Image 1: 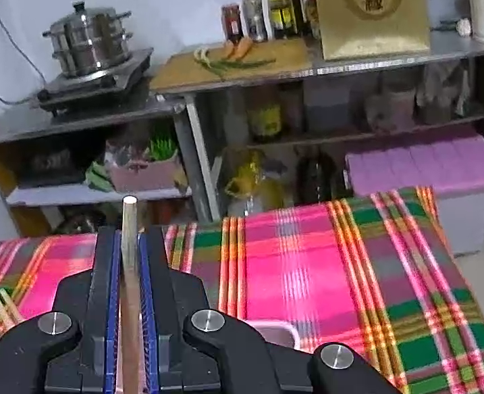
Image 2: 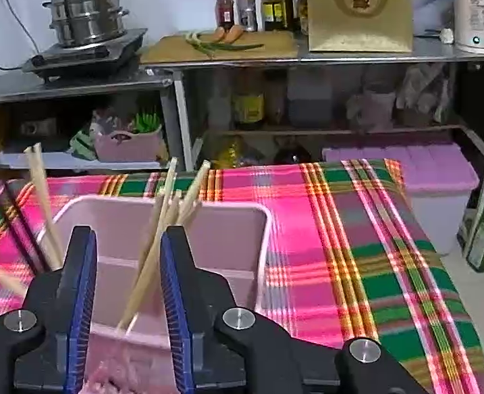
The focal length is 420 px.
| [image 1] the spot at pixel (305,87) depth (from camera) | 1.36 m |
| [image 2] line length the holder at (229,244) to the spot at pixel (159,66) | 0.89 m |
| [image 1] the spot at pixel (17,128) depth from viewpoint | 1.14 m |
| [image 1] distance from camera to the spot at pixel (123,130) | 1.22 m |
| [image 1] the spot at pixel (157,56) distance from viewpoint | 1.43 m |
